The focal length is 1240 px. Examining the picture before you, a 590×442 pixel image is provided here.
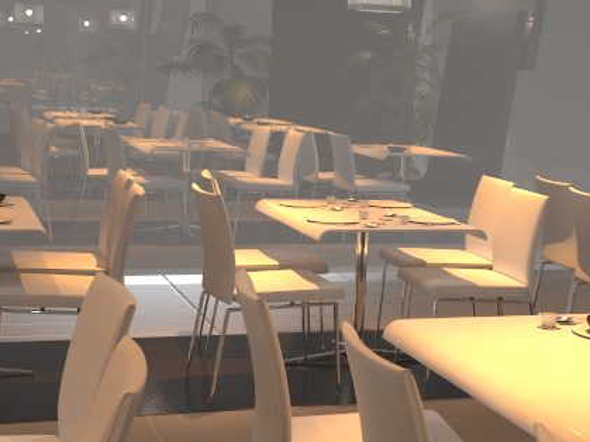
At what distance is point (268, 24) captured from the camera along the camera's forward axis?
8.07 meters

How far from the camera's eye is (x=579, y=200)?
6.03 meters

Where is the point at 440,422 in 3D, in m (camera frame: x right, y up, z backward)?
(0.40, -0.55, -3.40)

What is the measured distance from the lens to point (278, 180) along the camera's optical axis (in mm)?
8222

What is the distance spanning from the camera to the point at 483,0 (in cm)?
844

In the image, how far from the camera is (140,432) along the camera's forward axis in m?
4.88

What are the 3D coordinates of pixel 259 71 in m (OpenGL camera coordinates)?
(-0.23, 0.97, -8.09)

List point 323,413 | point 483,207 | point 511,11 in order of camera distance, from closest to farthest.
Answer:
point 323,413 < point 483,207 < point 511,11

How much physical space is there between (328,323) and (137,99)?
1996 millimetres

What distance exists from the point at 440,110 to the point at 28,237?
9.19 ft

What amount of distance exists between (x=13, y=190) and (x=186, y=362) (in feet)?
7.61

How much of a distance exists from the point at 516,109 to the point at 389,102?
0.95 metres

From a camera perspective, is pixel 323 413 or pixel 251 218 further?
pixel 251 218

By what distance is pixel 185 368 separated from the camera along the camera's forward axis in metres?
5.89

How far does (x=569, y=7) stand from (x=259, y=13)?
2.25m

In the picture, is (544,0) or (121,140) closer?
(121,140)

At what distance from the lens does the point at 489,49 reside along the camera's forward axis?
27.9 ft

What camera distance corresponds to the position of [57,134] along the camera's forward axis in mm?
7815

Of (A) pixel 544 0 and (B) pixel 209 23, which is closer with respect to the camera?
(B) pixel 209 23

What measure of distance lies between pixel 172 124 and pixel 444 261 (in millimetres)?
2449

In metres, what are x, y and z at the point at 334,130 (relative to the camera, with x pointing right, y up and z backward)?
(0.26, 0.60, -8.28)

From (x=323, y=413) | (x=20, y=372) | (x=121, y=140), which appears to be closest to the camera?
(x=323, y=413)

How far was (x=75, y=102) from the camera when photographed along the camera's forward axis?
7817 mm
